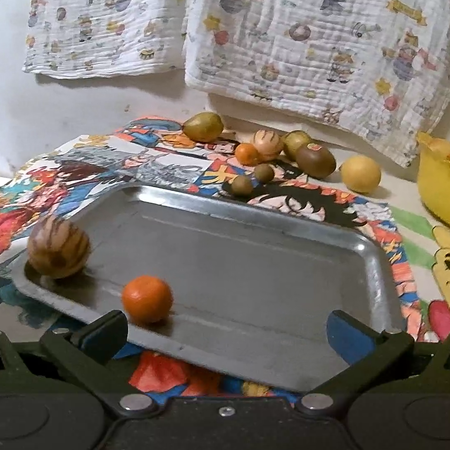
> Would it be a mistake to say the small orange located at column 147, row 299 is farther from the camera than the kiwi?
yes
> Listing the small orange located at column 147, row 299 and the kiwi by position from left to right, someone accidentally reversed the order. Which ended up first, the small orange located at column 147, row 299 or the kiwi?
the kiwi
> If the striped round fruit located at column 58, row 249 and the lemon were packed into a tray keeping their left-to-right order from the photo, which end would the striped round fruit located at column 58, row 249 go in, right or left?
left
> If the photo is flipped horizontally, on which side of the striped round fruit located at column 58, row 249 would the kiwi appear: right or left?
left
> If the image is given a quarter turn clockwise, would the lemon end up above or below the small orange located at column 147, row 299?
below
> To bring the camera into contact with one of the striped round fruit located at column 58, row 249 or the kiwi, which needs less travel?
the striped round fruit
